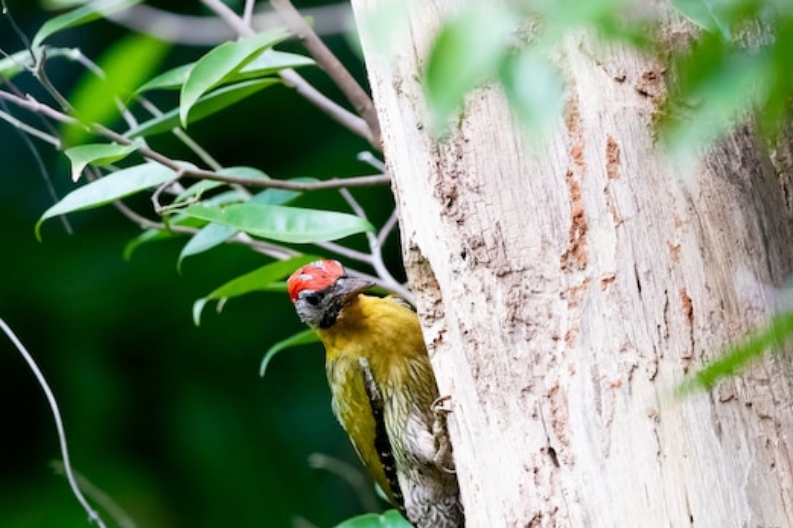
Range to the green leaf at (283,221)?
around 128.7 cm
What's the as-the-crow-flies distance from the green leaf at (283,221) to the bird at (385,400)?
around 20.3 cm
